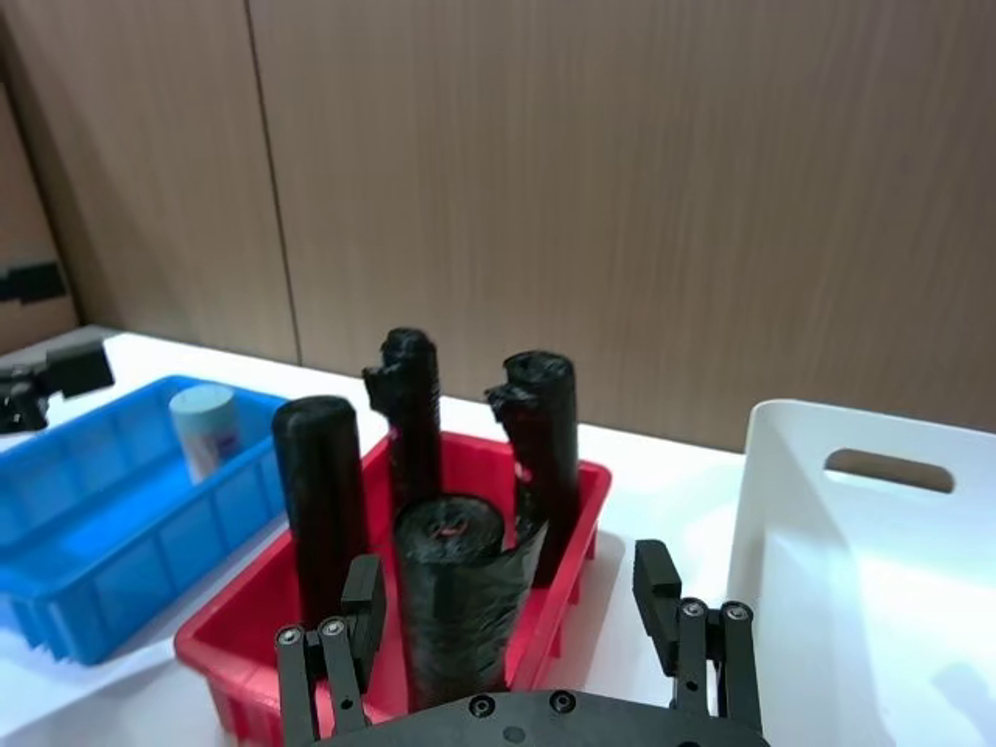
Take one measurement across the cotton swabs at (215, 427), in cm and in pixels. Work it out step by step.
Physical size: about 4.6 cm
Edge pixels: (180, 439), (237, 420)
Size in pixels = sqrt((237 - 180)^2 + (439 - 420)^2) = 60 px
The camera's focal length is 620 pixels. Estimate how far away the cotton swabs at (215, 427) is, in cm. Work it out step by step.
Depth = focal length * physical size / size in pixels = 620 * 4.6 / 60 = 47.5 cm
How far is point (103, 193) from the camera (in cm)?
76.2
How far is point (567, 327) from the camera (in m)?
0.608
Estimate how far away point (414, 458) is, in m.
0.443
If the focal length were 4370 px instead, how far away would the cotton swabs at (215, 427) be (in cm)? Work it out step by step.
Depth = focal length * physical size / size in pixels = 4370 * 4.6 / 60 = 335.0 cm
